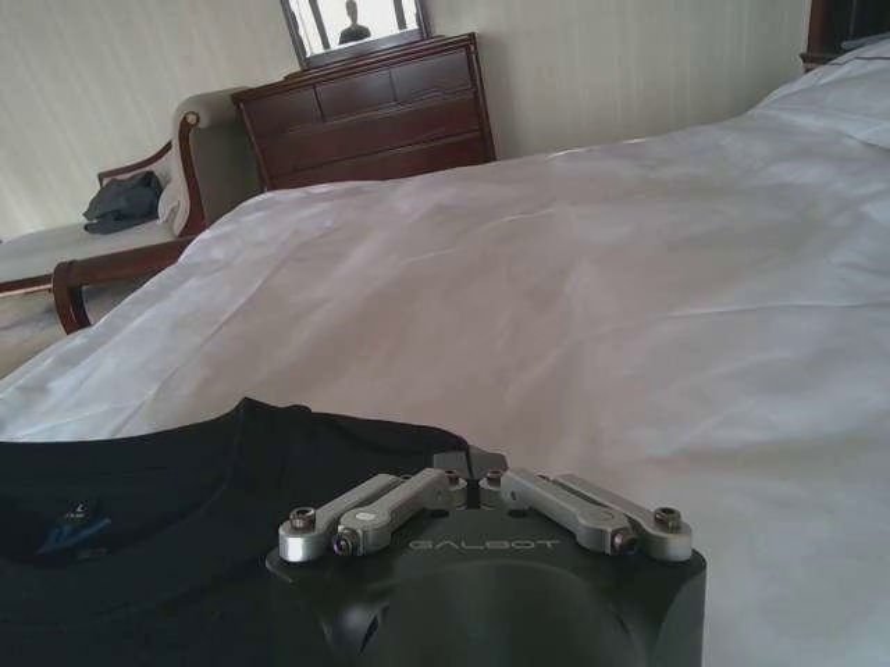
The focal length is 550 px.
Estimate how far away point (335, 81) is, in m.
2.474
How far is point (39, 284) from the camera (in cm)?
287.7
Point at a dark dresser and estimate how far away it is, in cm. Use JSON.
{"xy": [397, 111], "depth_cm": 251.4}
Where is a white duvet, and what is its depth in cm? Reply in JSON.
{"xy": [650, 318], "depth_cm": 43.4}
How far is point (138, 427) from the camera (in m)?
0.458
